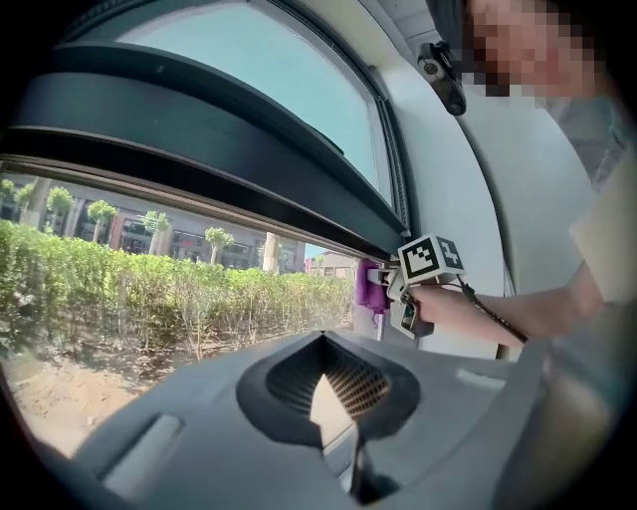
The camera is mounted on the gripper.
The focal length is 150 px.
In this photo, of the surface at (260, 121) and the surface at (317, 179), the more distant one is the surface at (317, 179).
The scene depth at the surface at (437, 305) is nineteen centimetres.
Looking through the camera, the surface at (420, 270) is about nineteen centimetres away.
Looking at the surface at (264, 129) and the surface at (375, 160), what sits nearer the lens is the surface at (264, 129).
In this image, the depth of the surface at (412, 128) is roughly forty-six centimetres.
The distance from the surface at (375, 160) to the surface at (412, 128) is twenty-seven centimetres.
The surface at (260, 121) lies at a distance from the surface at (420, 270) of about twenty-seven centimetres.
